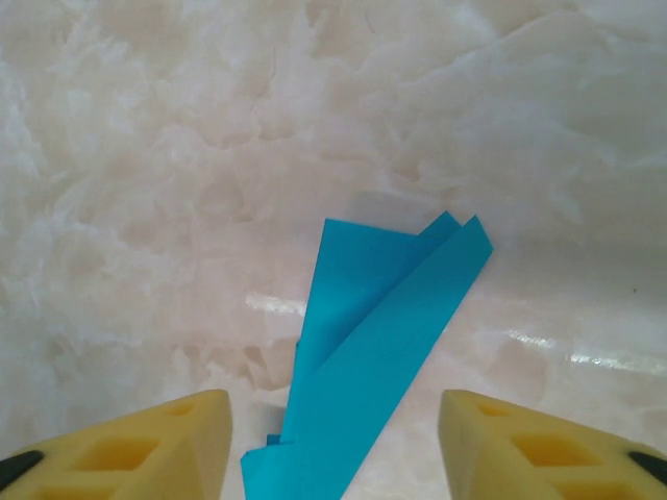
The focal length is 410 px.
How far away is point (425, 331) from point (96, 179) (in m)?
0.212

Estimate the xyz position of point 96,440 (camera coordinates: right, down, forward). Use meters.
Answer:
(-0.040, 0.031, 0.068)

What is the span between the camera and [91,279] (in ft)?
0.789

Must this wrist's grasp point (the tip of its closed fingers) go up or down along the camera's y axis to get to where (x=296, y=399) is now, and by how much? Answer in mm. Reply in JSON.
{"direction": "down", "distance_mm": 30}

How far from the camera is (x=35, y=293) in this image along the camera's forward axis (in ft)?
0.828

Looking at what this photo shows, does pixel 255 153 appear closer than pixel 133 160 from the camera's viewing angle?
Yes

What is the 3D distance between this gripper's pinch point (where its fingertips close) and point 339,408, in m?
0.093

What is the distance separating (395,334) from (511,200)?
7.8cm

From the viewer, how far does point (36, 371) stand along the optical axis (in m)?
0.246

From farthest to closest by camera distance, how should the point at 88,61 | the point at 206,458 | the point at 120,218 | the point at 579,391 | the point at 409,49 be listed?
the point at 88,61 → the point at 120,218 → the point at 409,49 → the point at 579,391 → the point at 206,458

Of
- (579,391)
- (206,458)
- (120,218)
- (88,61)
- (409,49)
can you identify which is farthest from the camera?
(88,61)

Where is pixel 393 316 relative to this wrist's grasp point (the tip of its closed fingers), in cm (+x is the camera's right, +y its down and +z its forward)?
(2.5, -0.9, 8.1)

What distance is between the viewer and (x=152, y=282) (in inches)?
8.95

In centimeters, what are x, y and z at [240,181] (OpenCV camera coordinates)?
(-5.0, -3.9, 21.7)

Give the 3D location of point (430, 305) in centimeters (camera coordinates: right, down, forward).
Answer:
(4.1, 2.2, 17.5)

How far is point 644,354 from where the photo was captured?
158 millimetres

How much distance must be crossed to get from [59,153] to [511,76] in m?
0.266

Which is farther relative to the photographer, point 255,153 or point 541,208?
point 255,153

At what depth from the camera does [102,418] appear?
0.748 feet

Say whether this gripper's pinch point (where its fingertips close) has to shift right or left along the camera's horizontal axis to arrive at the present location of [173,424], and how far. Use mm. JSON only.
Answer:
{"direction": "left", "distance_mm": 29}

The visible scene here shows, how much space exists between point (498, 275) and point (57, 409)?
25.5cm

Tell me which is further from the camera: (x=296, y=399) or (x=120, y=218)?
(x=120, y=218)

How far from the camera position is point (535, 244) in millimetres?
174

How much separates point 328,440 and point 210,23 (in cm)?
23.3

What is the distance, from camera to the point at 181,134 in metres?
0.231

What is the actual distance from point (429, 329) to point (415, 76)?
12.0cm

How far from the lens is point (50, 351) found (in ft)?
0.801
